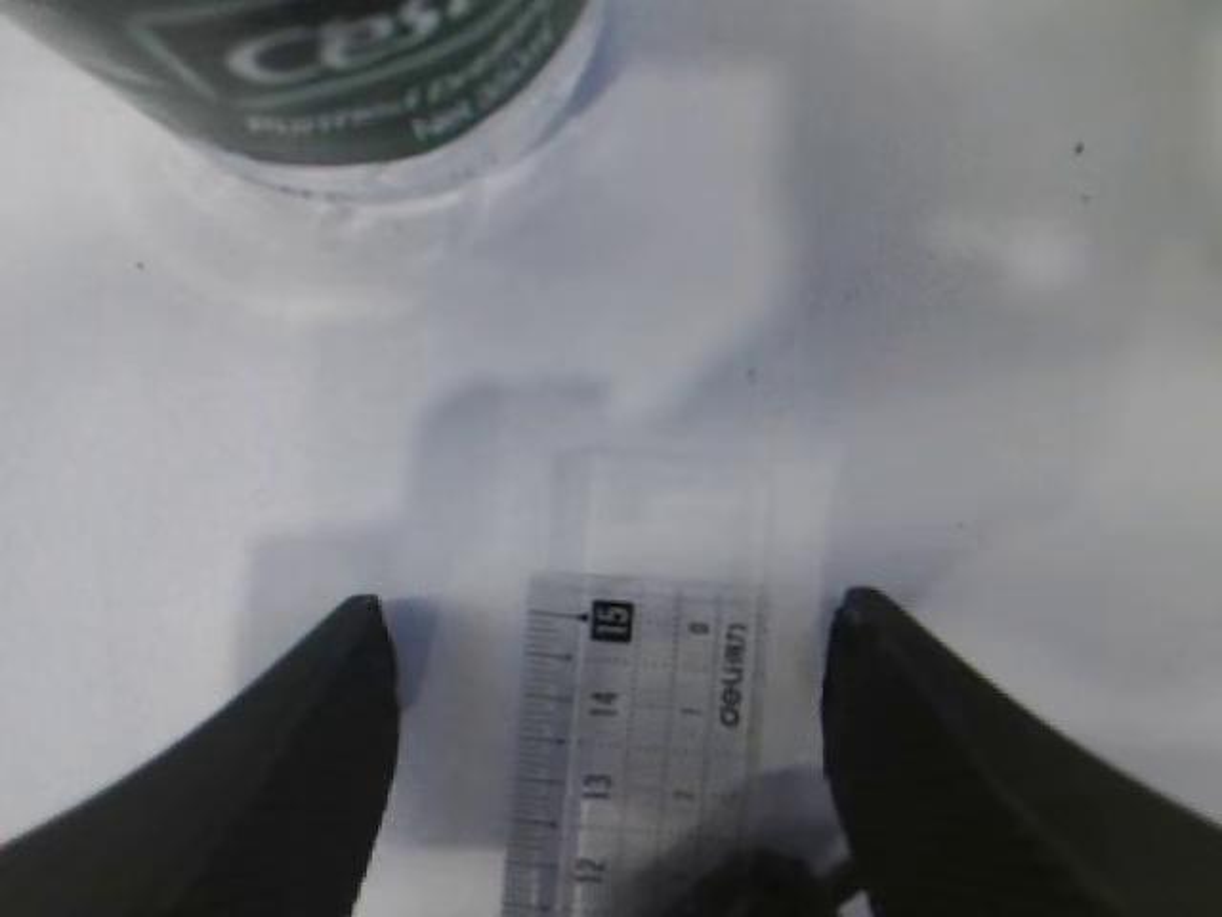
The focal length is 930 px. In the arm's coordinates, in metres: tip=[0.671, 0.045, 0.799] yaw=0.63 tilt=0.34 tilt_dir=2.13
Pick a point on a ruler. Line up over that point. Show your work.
Ruler: at (640, 726)
Going straight down, the gripper lands at: (604, 606)
Offset right in the picture ≈ 0.005 m
Offset up in the picture ≈ -0.016 m
Picture right, in the arm's axes = (cos(yaw), sin(yaw)) = (cos(0.63), sin(0.63)) = (0.808, 0.589)
Picture up, in the arm's axes = (-sin(yaw), cos(yaw)) = (-0.589, 0.808)
Move = offset right · picture right + offset up · picture up = 0.005 · (0.808, 0.589) + (-0.016) · (-0.589, 0.808) = (0.013, -0.010) m
Target = tip + move = (0.671, 0.045) + (0.013, -0.010) = (0.684, 0.035) m
Length of the move = √(0.013² + (-0.010)²) = 0.016 m
Already lined up (within 0.02 m)? 0.016 < 0.02, so yes
